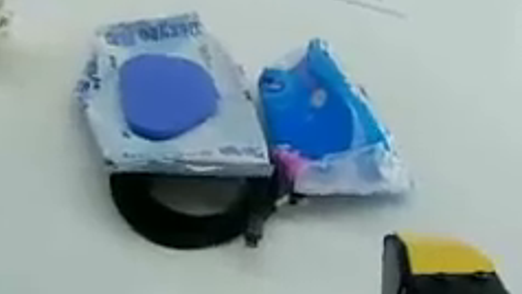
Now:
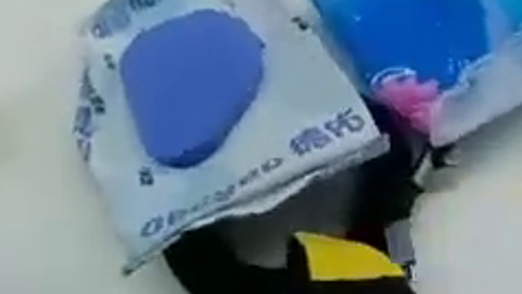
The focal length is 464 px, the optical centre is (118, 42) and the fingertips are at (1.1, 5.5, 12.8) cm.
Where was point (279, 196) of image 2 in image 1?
[200, 169]
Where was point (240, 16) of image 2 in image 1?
[211, 74]
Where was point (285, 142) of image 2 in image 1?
[216, 147]
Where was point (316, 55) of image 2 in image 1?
[250, 116]
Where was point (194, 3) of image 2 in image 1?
[184, 52]
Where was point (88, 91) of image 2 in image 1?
[92, 71]
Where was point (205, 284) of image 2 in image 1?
[131, 207]
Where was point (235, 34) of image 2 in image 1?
[204, 82]
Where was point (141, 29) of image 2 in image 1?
[142, 52]
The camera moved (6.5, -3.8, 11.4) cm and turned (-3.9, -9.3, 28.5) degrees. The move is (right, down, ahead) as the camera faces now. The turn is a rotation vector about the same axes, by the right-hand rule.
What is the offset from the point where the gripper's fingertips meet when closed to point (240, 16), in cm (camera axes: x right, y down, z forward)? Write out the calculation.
Match in image 1: (211, 74)
Lens distortion: small
With the camera's turn undone = (211, 74) rotated by (3.9, 9.3, -28.5) degrees = (286, -25)
Parallax in x = 286 − 240 = 46 px
Pixels from centre = 286 − 118 = 168 px
Depth = (focal length × move right − pixels from centre × move ahead) ÷ parallax = (464 × 6.5 − 168 × 11.4) ÷ 46 = (3016 − 1915.2) ÷ 46 = 1100.8 ÷ 46 = 23.9 cm
Right of the camera = (x − centre x) × depth ÷ focal length = (240 − 118) × 23.9 ÷ 464 = 6.3 cm
Down from the camera = (y − centre y) × depth ÷ focal length = (16 − 42) × 23.9 ÷ 464 = -1.3 cm
Offset = (right, down, depth) − fingertips = (6.3, -1.3, 23.9) − (1.1, 5.5, 12.8) = (5.2, -6.8, 11.1) cm
If I closed now, would that point be between the fingertips? no
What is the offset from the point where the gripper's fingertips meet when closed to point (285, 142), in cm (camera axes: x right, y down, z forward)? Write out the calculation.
Match in image 1: (216, 147)
Lens distortion: noticeable, but triangulation still works here
With the camera's turn undone = (216, 147) rotated by (3.9, 9.3, -28.5) degrees = (327, 40)
Parallax in y = 40 − 142 = -102 px
Pixels from centre = 40 − 42 = -2 px
Depth = (focal length × move down − pixels from centre × move ahead) ÷ parallax = (464 × (-3.8) − (-2) × 11.4) ÷ (-102) = (-1763.2 − (-22.8)) ÷ (-102) = -1740.4 ÷ (-102) = 17.1 cm
Right of the camera ≈ 6.6 cm
Down from the camera ≈ 3.9 cm
Offset = (right, down, depth) − fingertips = (6.6, 3.9, 17.1) − (1.1, 5.5, 12.8) = (5.5, -1.6, 4.3) cm
If I closed now, would that point be between the fingertips? no
